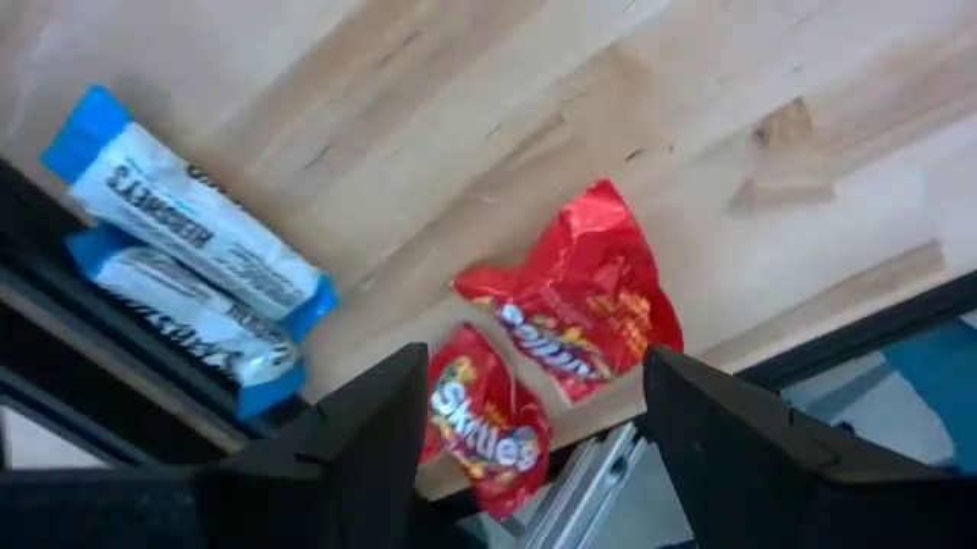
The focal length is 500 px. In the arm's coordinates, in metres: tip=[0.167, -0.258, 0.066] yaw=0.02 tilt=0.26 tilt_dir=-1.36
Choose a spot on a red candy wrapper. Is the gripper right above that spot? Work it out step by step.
Red candy wrapper: pixel (577, 304)
Going straight down, the gripper lands at: (512, 218)
Gap right in the image ≈ 0.019 m
Gap up in the image ≈ -0.018 m
Image right, in the arm's axes = (cos(yaw), sin(yaw)) = (cos(0.02), sin(0.02)) = (1.000, 0.020)
Image up, in the arm's axes = (-sin(yaw), cos(yaw)) = (-0.020, 1.000)
Move = gap right × image right + gap up × image up = 0.019 × (1.000, 0.020) + (-0.018) × (-0.020, 1.000) = (0.019, -0.018) m
Target = tip + move = (0.167, -0.258) + (0.019, -0.018) = (0.186, -0.276) m
Length of the move = √(0.019² + (-0.018)²) = 0.026 m
Lined up (within 0.02 m)? 0.026 ≥ 0.02, so no
